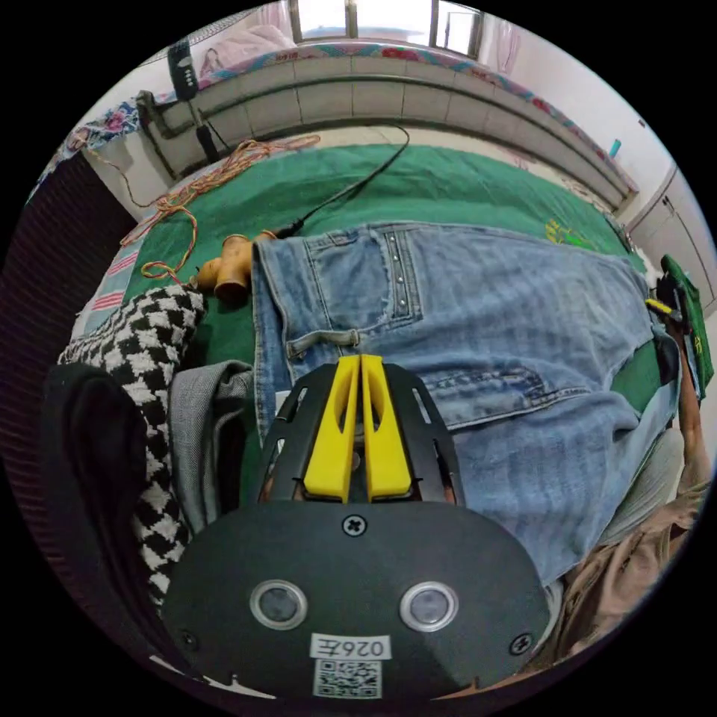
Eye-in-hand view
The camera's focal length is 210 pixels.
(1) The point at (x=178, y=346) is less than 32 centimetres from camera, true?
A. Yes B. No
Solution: A
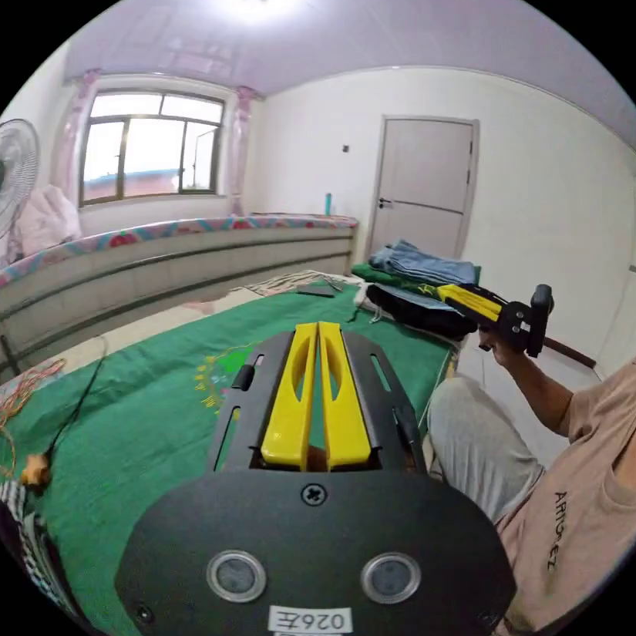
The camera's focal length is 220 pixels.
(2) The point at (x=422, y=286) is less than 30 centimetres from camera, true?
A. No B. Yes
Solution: A
